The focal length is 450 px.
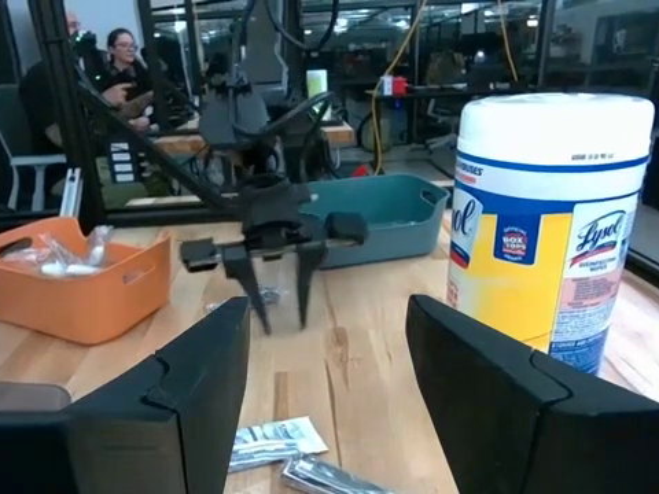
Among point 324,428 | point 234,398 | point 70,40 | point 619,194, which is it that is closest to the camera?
point 234,398

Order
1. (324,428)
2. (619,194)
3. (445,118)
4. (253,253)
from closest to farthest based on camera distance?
(619,194), (324,428), (253,253), (445,118)

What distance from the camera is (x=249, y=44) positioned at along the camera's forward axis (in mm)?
465

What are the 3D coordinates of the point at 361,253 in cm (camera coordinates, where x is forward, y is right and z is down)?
(57.2, 4.0, 0.8)

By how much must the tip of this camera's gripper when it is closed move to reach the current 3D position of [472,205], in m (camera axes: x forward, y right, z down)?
(0.157, 0.080, -0.043)

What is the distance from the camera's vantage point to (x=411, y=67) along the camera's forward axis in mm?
3586

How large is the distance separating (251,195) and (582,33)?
12.678 feet

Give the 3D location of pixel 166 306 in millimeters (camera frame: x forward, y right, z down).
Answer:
(488, -183, 67)

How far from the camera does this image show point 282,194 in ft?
1.346

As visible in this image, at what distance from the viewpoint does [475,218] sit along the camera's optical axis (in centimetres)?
26.8

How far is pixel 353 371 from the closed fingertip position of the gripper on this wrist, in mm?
282

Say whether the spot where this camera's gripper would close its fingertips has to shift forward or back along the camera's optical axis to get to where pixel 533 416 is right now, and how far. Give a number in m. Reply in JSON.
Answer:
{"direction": "back", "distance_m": 0.047}

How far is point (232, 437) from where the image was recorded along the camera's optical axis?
0.088m

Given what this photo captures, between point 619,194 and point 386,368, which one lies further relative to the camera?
point 386,368

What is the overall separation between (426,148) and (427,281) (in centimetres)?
333.4

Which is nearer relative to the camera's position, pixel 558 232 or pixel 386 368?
pixel 558 232

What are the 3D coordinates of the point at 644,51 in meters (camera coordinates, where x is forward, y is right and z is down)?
(3.055, 2.055, -1.280)

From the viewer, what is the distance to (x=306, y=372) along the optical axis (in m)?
0.376

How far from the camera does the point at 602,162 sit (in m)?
0.231

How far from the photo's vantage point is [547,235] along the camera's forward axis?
252 mm

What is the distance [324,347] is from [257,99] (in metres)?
0.234

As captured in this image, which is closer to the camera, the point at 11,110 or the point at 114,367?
the point at 114,367

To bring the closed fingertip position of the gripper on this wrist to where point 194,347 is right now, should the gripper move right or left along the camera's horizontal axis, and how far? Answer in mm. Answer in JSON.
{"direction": "left", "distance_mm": 26}

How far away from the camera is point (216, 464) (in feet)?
0.246

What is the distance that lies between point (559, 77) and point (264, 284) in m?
3.813

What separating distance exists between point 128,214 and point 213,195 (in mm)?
161

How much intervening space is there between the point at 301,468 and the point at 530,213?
20.1 cm
